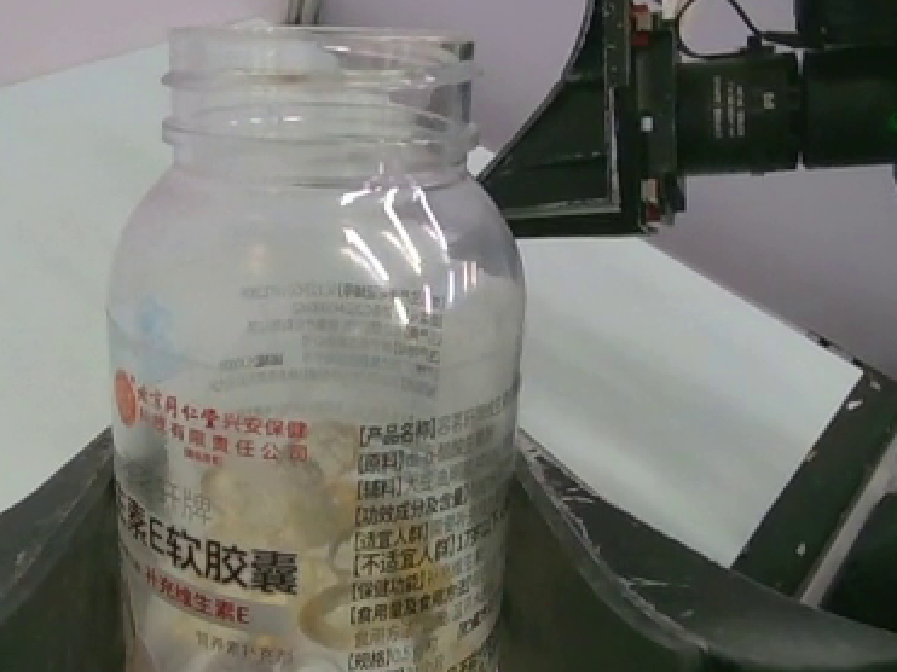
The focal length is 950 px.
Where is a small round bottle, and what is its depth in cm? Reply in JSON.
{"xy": [317, 298], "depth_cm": 9.8}
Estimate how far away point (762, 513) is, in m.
0.622
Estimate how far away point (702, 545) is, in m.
0.590
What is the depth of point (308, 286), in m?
0.098
